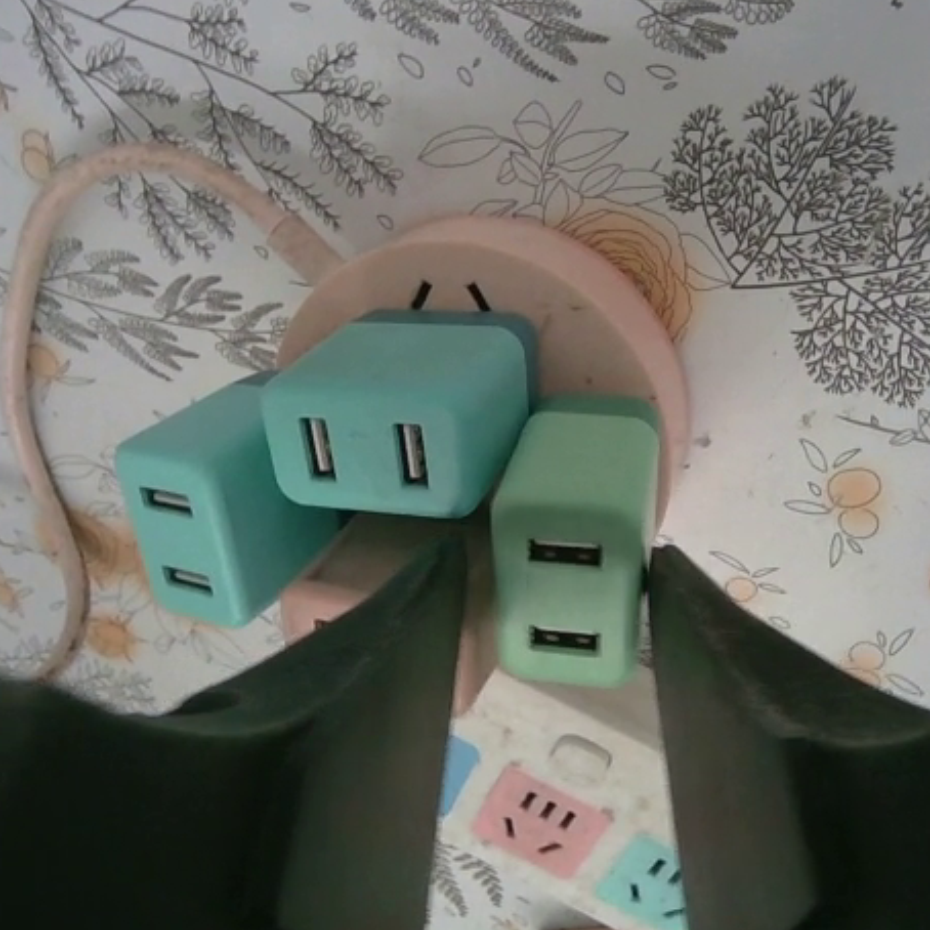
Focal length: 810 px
Input: What depth does the camera see the teal charger near [398, 416] at?
Output: 13.7 cm
Input: Hey, how wide's the teal plug near [574, 496]?
Output: 2.7 cm
Input: What's the biggest dimension of the teal plug near [574, 496]?
Output: 5.7 cm
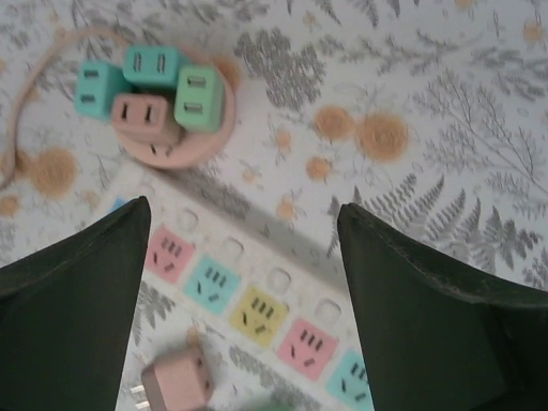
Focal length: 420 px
Input: What depth does the camera see the socket near [306, 348] at?
Output: 30.5 cm
Input: Hey, how wide's the socket near [306, 348]?
Output: 3.5 cm
